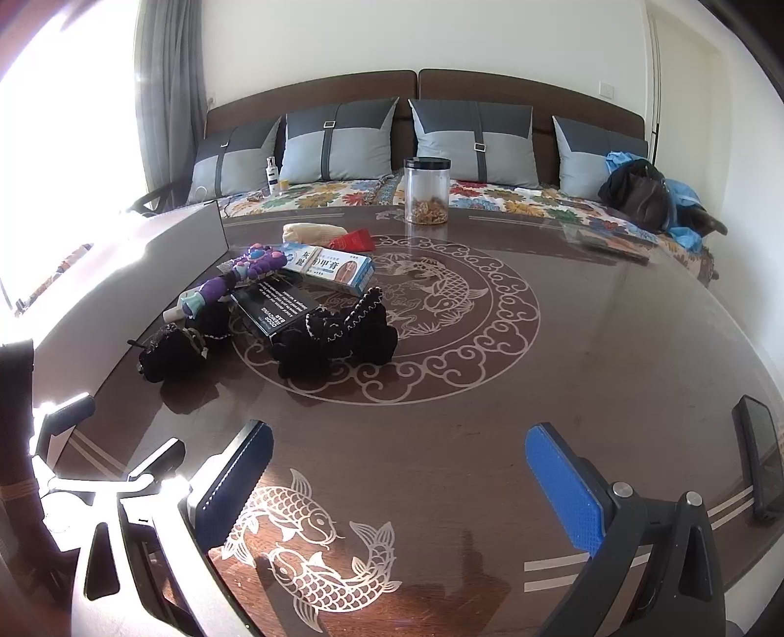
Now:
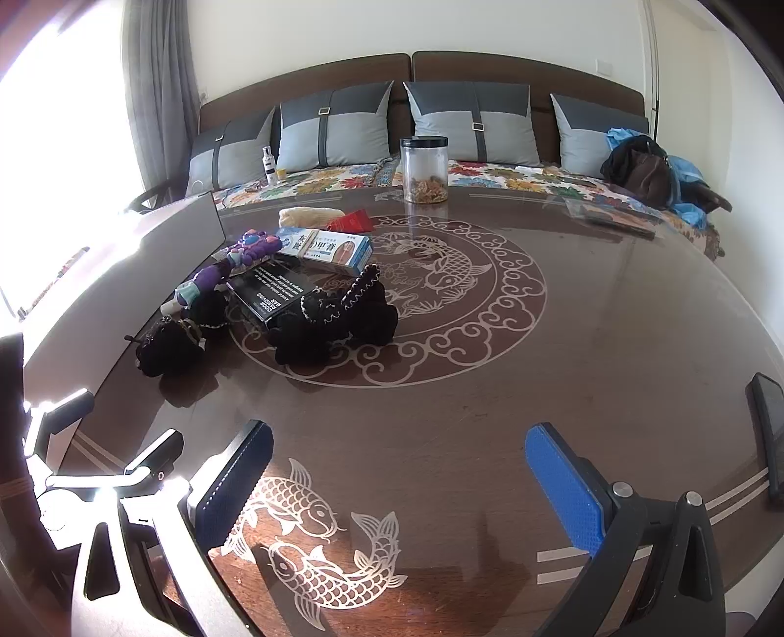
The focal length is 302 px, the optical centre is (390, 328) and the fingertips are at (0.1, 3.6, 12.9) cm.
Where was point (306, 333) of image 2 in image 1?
[308, 349]
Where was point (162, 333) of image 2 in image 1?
[166, 341]
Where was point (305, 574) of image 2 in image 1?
[304, 578]
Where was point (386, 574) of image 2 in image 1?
[382, 580]
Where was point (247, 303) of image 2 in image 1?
[252, 316]
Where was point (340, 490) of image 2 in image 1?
[338, 500]
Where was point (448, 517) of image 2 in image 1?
[440, 528]
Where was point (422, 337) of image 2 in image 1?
[420, 358]
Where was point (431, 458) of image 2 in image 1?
[426, 473]
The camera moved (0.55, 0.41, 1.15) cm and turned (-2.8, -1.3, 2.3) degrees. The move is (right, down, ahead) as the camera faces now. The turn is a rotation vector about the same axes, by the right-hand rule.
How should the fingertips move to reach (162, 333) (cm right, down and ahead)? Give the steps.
Match in image 1: (166, 341)
Lens distortion: too large to triangulate
Depth by eye ≈ 21.7 cm
Right of the camera ≈ -20.8 cm
Down from the camera ≈ 0.5 cm
Offset = (right, down, depth) − fingertips = (-20.8, 0.5, 21.7) − (0.1, 3.6, 12.9) = (-20.9, -3.1, 8.8) cm
If I closed now, would that point be between the fingertips? no
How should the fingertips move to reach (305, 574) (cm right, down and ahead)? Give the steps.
Match in image 1: (304, 578)
Lens distortion: noticeable, but triangulation still works here
Corrected for the turn = (304, 578) rotated by (2.8, 1.3, -2.3) degrees = (324, 556)
Shift in x = 324 − 305 = 19 px
Pixels from centre = 324 − 390 = -66 px
Depth = (focal length × move right − pixels from centre × move ahead) / shift = (302 × 0.55 − (-66) × 1.15) / 19 = (166.1 − (-75.9)) / 19 = 242 / 19 = 12.7 cm
Right of the camera ≈ -5.0 cm
Down from the camera ≈ 14.3 cm
Offset = (right, down, depth) − fingertips = (-5.0, 14.3, 12.7) − (0.1, 3.6, 12.9) = (-5.1, 10.7, -0.2) cm
If I closed now, would that point be between the fingertips? no
